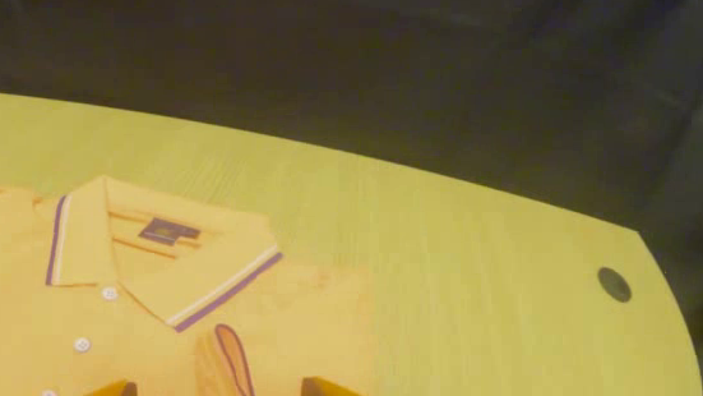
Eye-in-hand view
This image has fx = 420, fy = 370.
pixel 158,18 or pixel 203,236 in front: pixel 203,236
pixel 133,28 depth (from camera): 0.377 metres
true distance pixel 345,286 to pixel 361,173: 0.169 metres
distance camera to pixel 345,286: 0.279 metres
